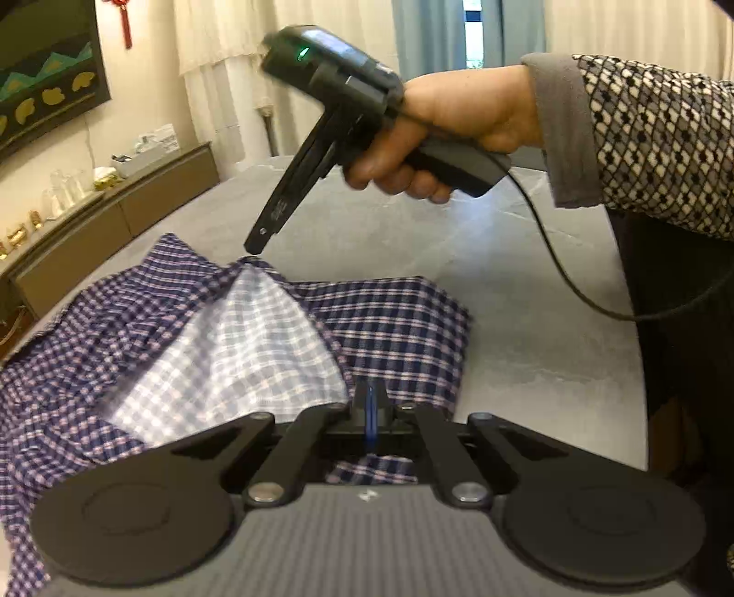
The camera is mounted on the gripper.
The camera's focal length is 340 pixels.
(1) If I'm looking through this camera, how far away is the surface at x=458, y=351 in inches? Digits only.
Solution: 8.4
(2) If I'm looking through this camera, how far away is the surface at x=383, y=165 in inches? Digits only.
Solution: 7.8
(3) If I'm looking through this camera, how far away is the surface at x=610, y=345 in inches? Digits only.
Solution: 8.3
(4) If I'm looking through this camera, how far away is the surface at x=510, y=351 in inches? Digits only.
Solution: 8.7
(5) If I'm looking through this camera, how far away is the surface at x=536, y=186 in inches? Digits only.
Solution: 16.9
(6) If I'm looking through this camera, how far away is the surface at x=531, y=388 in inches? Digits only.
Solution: 7.8
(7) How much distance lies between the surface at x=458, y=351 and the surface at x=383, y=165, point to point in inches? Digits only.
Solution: 4.9
